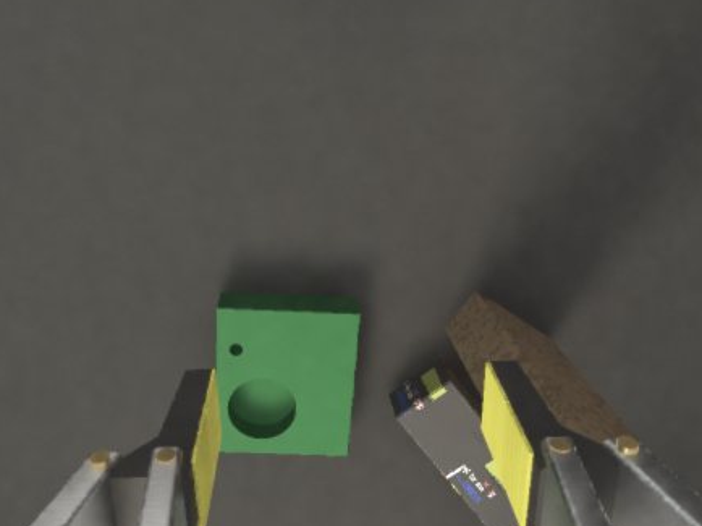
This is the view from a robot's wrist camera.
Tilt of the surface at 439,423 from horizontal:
0 deg
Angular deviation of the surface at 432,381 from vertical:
1 deg
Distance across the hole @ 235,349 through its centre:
6 millimetres
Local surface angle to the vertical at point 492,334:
0 deg
